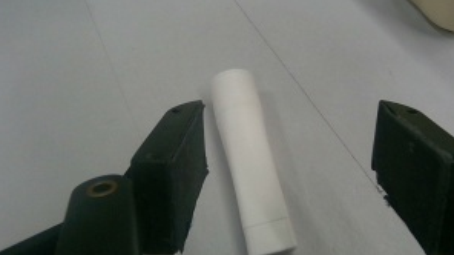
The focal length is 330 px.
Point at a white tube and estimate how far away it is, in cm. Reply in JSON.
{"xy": [269, 232], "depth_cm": 13.1}
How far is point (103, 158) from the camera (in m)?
0.169
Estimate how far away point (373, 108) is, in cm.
18.6
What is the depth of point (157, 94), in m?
0.190
